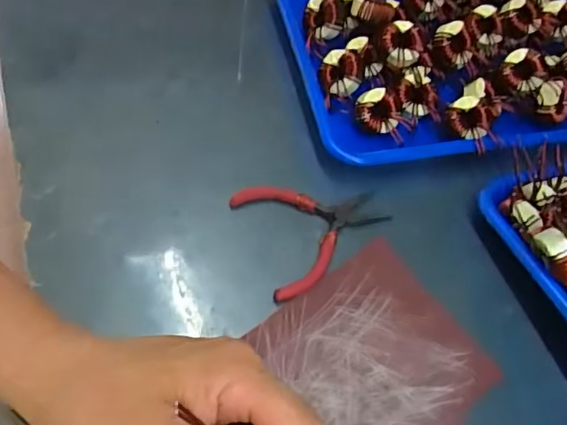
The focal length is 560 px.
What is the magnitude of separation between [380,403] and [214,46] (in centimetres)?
35.1

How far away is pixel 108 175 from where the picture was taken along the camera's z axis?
436 mm

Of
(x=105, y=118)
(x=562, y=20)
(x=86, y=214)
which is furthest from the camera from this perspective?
(x=562, y=20)

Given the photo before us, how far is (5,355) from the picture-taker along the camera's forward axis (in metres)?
0.246

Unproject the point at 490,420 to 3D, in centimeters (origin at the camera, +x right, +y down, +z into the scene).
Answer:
(15.1, 15.3, 40.7)

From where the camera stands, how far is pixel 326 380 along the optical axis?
0.378m

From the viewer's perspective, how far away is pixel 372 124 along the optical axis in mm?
475

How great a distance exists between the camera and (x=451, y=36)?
50.7cm

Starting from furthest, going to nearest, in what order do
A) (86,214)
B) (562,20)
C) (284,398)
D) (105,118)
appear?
(562,20), (105,118), (86,214), (284,398)

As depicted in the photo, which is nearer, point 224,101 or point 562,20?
point 224,101

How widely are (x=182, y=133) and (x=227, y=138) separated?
0.038 m

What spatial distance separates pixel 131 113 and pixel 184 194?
0.093 metres

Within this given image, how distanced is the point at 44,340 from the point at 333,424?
0.198m

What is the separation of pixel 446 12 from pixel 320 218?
268 mm

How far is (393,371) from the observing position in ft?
1.281

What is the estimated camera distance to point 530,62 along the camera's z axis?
506 millimetres

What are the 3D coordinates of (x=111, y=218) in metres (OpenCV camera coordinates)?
(-0.132, 0.004, 0.426)

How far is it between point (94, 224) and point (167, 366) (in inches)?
8.56

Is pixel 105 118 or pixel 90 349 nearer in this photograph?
pixel 90 349

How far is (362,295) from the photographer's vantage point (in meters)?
0.415

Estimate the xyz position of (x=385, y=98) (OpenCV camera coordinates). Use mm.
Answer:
(89, -99, 482)

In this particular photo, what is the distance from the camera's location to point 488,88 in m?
0.519

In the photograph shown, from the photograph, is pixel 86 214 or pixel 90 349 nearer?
pixel 90 349
